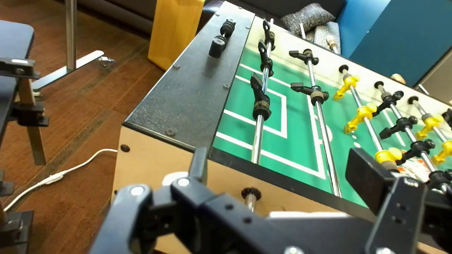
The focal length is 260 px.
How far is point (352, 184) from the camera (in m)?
0.157
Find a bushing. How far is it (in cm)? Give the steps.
Pixel: (251, 191)
Edges: (241, 191), (261, 194)
Size in pixels = sqrt((261 - 241)^2 + (194 - 191)^2) = 20 px
Physical size ≈ 2.8 cm
Distance = focal length * physical size / size in pixels = 260 * 2.8 / 20 = 36.4 cm
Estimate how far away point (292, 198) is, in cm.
36.3
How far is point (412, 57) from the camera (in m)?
2.033
